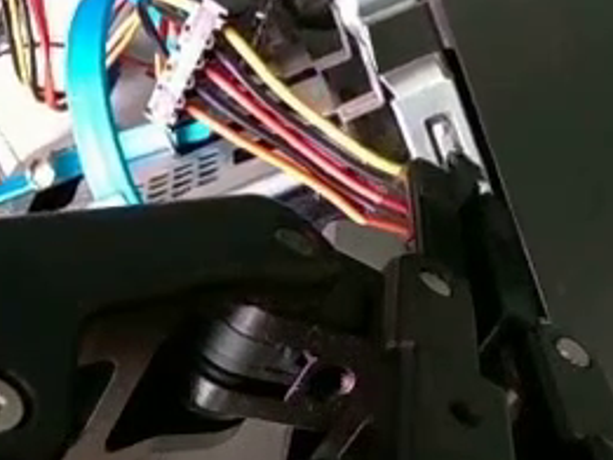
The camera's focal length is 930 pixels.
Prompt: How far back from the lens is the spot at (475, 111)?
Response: About 7.0 in.

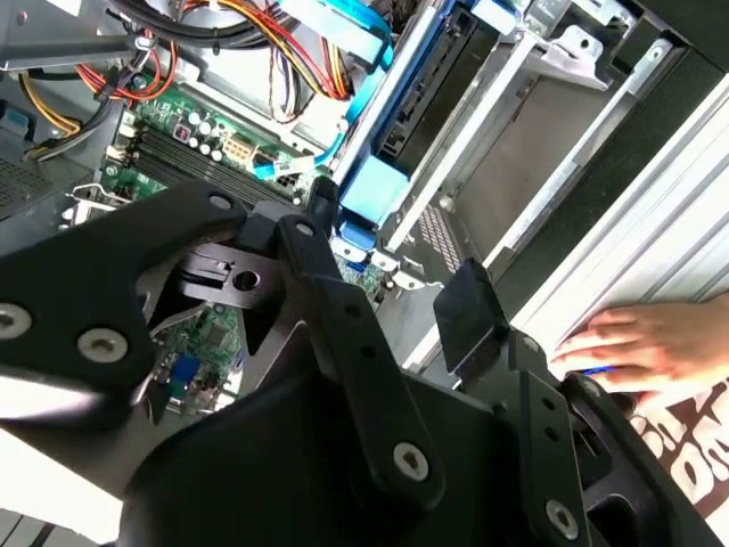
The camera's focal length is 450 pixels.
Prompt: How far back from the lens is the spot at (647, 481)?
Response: About 3.6 in.

